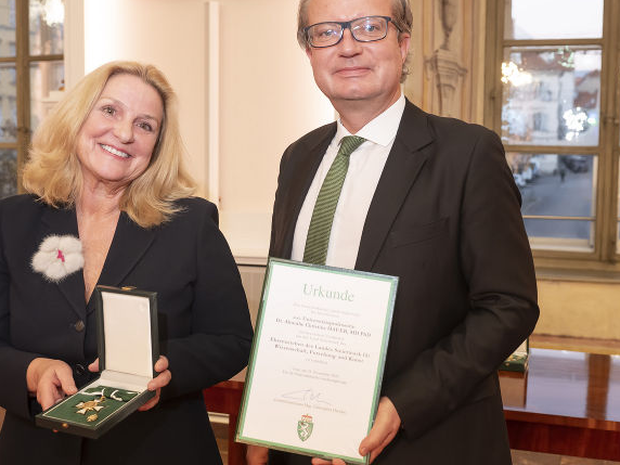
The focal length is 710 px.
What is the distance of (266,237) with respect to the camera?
4123mm

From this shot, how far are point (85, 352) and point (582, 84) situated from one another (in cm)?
473

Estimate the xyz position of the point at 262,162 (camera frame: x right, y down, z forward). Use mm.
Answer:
(-277, -413, 4166)

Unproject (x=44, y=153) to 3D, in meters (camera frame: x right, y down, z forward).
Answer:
(-0.57, -0.17, 1.54)

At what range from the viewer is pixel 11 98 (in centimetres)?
641

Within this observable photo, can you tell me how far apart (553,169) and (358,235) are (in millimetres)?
4423

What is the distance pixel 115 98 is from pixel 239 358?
601 mm

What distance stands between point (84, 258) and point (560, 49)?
15.3ft

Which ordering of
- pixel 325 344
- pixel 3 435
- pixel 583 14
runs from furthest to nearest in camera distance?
pixel 583 14 > pixel 3 435 > pixel 325 344

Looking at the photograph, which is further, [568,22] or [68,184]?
[568,22]

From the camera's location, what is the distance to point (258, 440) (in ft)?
4.00

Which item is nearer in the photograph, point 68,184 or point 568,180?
point 68,184

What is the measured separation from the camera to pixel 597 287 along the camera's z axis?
4.85 metres

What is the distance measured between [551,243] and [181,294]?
441 centimetres

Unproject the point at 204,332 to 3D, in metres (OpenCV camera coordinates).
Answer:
(-0.22, 0.21, 1.50)

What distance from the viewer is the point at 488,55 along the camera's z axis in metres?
5.36

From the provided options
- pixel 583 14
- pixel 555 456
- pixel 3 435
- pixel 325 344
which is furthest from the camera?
pixel 583 14

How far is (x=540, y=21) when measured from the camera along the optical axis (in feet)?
17.4

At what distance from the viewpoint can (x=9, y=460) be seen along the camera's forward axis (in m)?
1.41

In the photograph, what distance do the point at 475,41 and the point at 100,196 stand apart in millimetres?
4320

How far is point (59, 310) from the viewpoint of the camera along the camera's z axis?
4.65 ft

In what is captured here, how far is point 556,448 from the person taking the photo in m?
1.93
